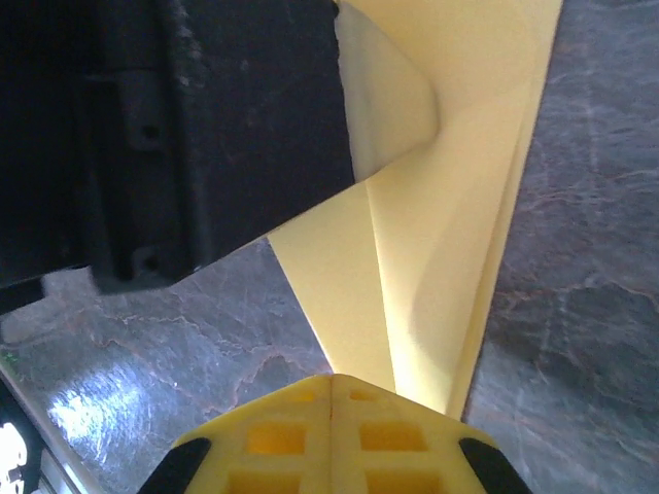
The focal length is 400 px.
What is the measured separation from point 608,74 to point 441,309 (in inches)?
2.69

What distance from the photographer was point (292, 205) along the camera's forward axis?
77 mm

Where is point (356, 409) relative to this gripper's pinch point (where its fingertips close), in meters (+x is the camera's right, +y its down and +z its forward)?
(0.004, -0.005, -0.020)

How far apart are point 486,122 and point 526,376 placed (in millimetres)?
66

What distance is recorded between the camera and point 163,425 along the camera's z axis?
201 millimetres

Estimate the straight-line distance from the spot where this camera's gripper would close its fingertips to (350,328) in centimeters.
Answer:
3.9

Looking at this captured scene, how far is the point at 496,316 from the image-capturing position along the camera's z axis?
10.6 cm

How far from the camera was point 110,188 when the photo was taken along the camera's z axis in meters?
0.08

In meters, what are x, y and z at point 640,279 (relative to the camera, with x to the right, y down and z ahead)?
(0.068, 0.008, 0.088)

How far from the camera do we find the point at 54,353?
264 millimetres

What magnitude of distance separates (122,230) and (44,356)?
0.26 m

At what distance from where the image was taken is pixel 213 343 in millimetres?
172

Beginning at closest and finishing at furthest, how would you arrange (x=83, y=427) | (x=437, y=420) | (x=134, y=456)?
(x=437, y=420)
(x=134, y=456)
(x=83, y=427)

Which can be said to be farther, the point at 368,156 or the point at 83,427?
the point at 83,427

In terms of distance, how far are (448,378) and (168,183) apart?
3.54 inches

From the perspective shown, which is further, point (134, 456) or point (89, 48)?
point (134, 456)

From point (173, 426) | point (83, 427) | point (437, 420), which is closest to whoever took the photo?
point (437, 420)

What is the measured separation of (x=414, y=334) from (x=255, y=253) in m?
0.07

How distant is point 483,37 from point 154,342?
0.19 meters

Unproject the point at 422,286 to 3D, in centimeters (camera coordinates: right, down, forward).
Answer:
(2.6, 1.2, 11.6)

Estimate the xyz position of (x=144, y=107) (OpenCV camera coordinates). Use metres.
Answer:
(-0.035, -0.025, 0.075)

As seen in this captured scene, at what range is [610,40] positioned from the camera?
0.09 m

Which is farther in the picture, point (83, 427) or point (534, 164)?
point (83, 427)

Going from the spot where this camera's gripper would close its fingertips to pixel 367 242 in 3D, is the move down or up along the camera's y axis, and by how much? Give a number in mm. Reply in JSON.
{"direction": "up", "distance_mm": 36}

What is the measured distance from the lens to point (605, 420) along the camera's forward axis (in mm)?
95

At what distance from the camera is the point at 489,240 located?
0.10 meters

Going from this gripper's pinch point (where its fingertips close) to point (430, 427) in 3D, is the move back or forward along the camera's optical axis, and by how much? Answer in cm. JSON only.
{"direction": "back", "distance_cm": 2.7}
